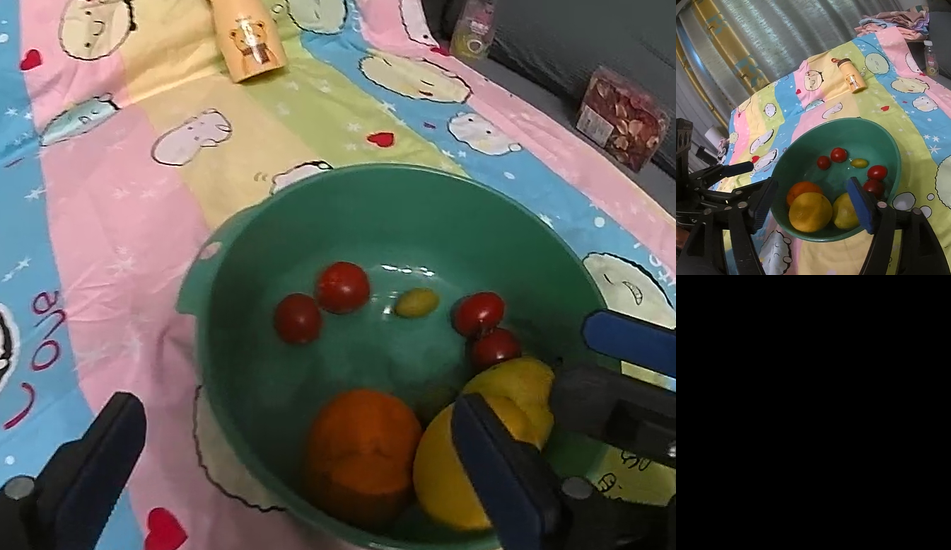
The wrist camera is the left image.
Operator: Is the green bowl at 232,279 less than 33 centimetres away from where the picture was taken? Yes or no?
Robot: Yes
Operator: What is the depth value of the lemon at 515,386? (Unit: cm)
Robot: Approximately 19.5 centimetres.
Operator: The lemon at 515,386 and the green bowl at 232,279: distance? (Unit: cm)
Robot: About 14.6 centimetres.
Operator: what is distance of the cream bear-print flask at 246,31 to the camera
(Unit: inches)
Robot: Somewhere near 16.4 inches.
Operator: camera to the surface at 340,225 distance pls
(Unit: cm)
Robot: Depth: 25.7 centimetres.
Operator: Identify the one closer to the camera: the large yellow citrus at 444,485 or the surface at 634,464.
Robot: That would be the large yellow citrus at 444,485.
